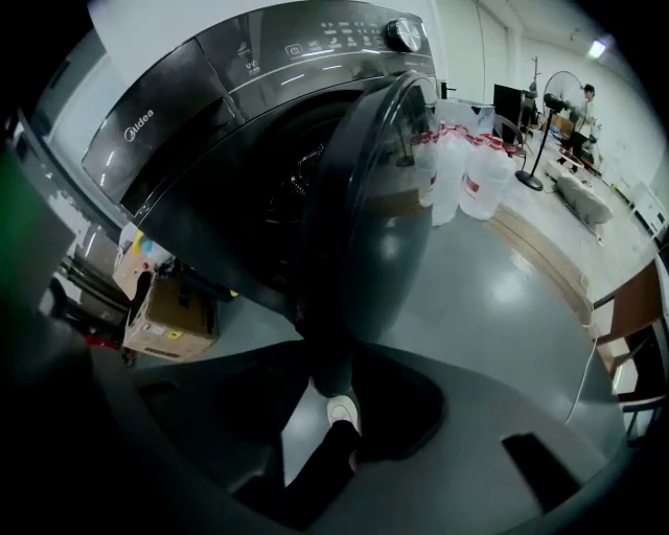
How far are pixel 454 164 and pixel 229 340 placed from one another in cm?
155.3

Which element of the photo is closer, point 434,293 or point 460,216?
point 434,293

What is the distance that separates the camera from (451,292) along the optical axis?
64.5cm

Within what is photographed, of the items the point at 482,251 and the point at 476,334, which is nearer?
the point at 476,334

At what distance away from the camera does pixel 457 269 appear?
687 mm

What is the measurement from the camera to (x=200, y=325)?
782 millimetres

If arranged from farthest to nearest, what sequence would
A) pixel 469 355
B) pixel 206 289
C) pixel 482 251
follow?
pixel 206 289
pixel 482 251
pixel 469 355

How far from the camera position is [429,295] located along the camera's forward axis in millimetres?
671

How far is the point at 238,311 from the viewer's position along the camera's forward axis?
0.93 m

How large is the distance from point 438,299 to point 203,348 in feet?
4.77

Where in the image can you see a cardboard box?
(168,320)

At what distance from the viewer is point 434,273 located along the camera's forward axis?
0.71m

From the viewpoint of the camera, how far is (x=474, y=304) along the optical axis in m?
0.59

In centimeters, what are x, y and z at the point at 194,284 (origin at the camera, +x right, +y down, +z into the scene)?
(-84.5, 11.3, 75.8)

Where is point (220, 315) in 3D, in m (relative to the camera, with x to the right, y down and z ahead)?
(-0.828, 0.351, 0.953)

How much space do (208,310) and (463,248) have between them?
5.484 ft

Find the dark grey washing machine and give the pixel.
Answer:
(241, 94)

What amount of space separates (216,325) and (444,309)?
4.485 feet

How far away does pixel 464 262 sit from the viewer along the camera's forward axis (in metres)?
0.69
